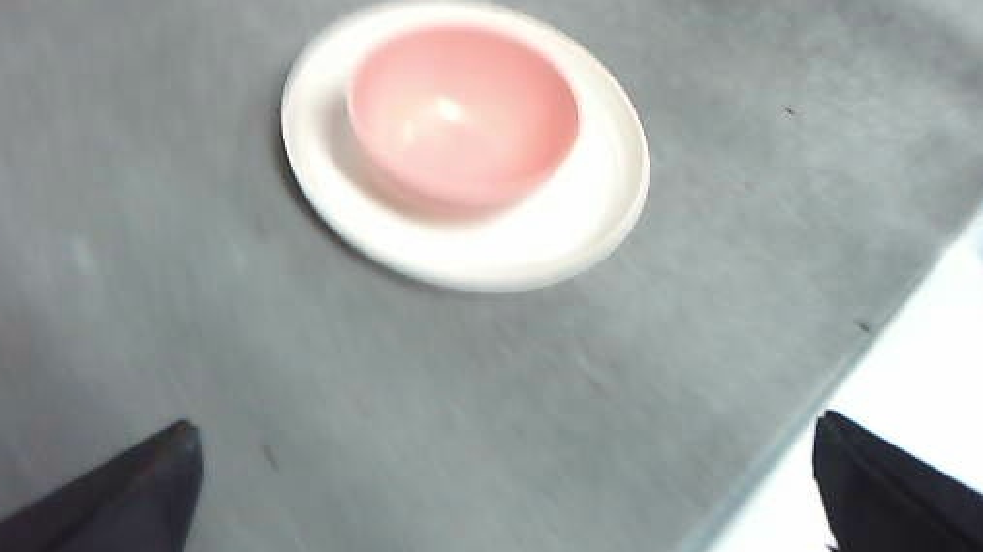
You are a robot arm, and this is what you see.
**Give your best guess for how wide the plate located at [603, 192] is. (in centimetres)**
Approximately 20.6 cm

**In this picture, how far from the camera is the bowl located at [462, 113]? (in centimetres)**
Approximately 50.7 cm

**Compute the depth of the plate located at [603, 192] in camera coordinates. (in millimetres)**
Approximately 505 mm

